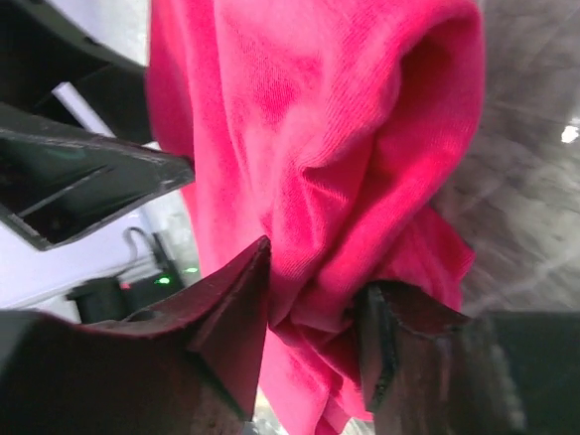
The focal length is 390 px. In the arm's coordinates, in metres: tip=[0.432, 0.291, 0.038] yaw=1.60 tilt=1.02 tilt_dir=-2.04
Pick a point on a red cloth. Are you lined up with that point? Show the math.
Red cloth: pixel (316, 82)
Spot straight below the gripper: (353, 227)
Gap right in the picture: about 0.029 m, after correcting for the viewing angle (in raw pixels, the point is left of the landing spot)
Gap up in the picture: about 0.065 m
Picture right, in the arm's axes = (cos(yaw), sin(yaw)) = (cos(1.60), sin(1.60)) = (-0.029, 1.000)
Picture up, in the arm's axes = (-sin(yaw), cos(yaw)) = (-1.000, -0.029)
Move = gap right * picture right + gap up * picture up = 0.029 * (-0.029, 1.000) + 0.065 * (-1.000, -0.029) = (-0.066, 0.027) m
Goal = tip + move = (0.432, 0.291) + (-0.066, 0.027) = (0.366, 0.318) m
Distance to move = sqrt((-0.066)^2 + 0.027^2) = 0.071 m
Lined up (within 0.02 m)? 0.071 >= 0.02, so no
